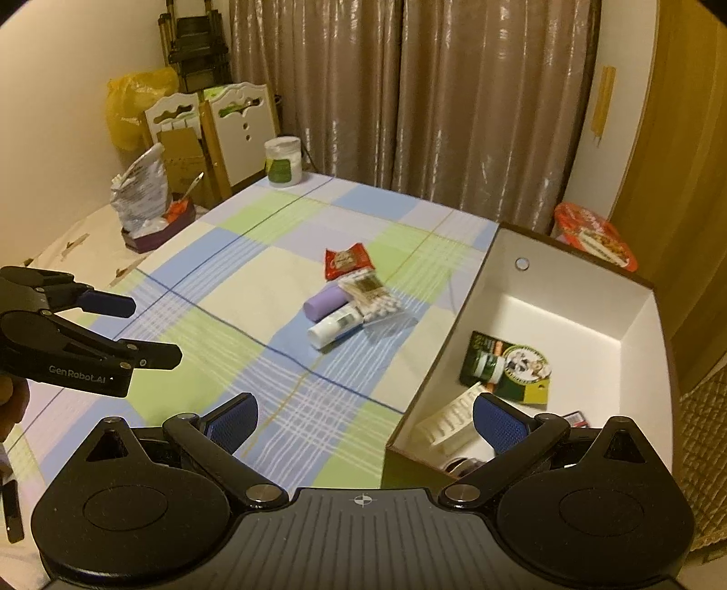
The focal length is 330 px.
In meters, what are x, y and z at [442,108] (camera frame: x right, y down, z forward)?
(0.350, -0.901, 1.256)

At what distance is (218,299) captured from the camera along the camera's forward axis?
470 millimetres

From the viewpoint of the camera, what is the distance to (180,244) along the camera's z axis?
1.880 ft

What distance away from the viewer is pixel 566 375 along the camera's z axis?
372 mm

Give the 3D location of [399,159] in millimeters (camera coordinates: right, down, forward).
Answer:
(178, -743, 1502)

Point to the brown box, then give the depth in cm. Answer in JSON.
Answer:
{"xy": [579, 322], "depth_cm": 42.6}

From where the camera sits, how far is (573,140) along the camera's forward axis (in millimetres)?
1033

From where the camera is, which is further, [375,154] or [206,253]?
[375,154]

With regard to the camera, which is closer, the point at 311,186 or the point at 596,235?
the point at 596,235

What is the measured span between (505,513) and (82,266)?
1484 millimetres

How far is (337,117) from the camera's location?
1484mm

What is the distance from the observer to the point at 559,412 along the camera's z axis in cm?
33.6

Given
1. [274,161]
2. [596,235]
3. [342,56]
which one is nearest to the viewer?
[596,235]

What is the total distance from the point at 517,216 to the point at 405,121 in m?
0.673

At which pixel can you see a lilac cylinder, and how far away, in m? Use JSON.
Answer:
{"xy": [324, 302], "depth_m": 0.431}

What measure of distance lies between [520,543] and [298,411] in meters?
0.329

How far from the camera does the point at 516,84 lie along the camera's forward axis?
1021 mm

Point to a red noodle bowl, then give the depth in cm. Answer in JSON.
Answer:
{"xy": [593, 234], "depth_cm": 44.7}

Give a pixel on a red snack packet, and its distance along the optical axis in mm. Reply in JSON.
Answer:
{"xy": [346, 261], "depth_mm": 491}

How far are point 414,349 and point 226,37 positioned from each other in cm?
217.6

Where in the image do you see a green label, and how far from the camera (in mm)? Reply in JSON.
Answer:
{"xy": [283, 161], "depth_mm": 674}

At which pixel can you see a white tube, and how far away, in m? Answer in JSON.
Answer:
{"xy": [335, 326], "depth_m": 0.405}

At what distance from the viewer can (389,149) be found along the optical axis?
4.864ft
